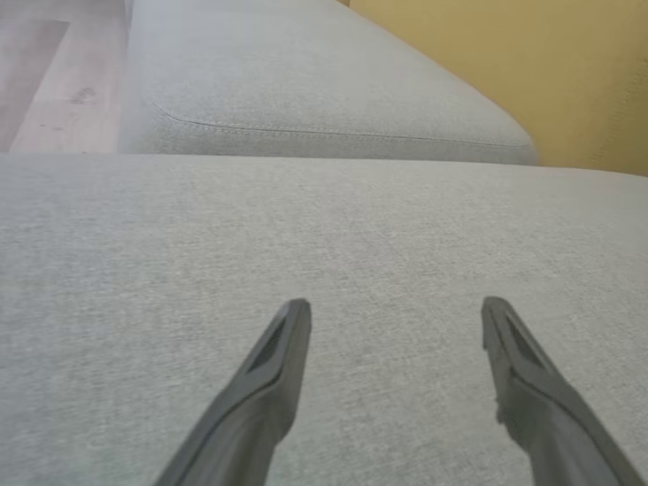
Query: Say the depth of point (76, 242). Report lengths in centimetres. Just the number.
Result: 20.8
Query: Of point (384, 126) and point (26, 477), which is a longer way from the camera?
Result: point (384, 126)
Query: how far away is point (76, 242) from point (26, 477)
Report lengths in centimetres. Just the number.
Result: 11.1
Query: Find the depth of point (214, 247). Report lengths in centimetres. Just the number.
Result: 21.4
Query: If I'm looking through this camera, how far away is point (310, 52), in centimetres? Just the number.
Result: 63.8
